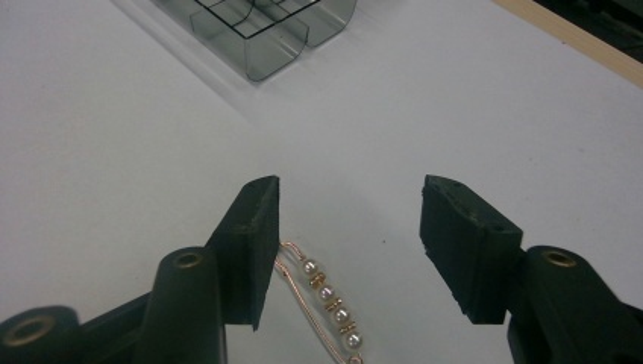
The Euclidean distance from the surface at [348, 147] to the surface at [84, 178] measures 6.4 inches.
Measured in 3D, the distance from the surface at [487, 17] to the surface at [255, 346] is 14.2 inches.
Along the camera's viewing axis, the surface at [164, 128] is 8.5 inches out.
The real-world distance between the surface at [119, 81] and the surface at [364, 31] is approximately 8.0 inches.
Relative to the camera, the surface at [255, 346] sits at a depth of 6.4 inches.
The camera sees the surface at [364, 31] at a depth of 11.6 inches.
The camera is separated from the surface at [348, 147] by 9.0 inches.
